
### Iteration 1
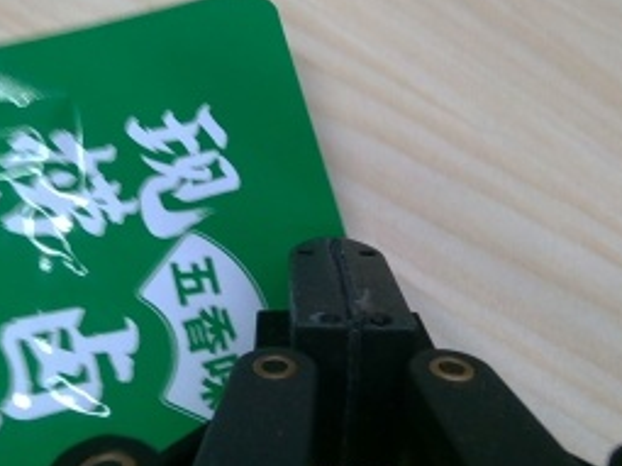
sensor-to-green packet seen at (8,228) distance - 11.5cm.
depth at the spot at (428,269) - 14.8cm.

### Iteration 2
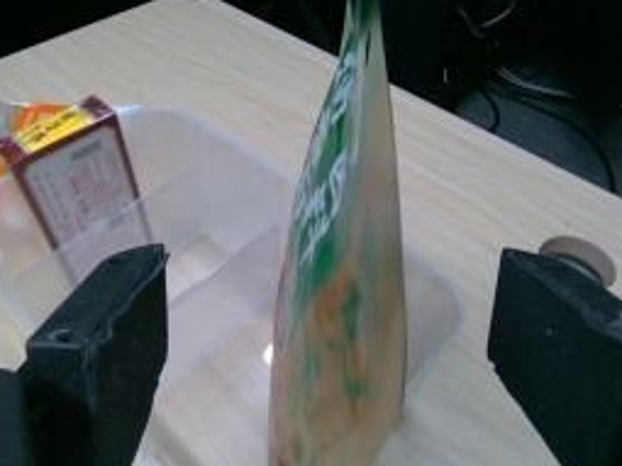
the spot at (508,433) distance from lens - 28.9cm.
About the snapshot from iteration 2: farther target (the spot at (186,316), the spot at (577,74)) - The spot at (577,74).
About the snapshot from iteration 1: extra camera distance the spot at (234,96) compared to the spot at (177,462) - 7.9cm.
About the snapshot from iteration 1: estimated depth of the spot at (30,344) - 11.0cm.
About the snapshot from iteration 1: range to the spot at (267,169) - 13.2cm.
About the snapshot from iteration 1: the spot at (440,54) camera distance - 16.8cm.
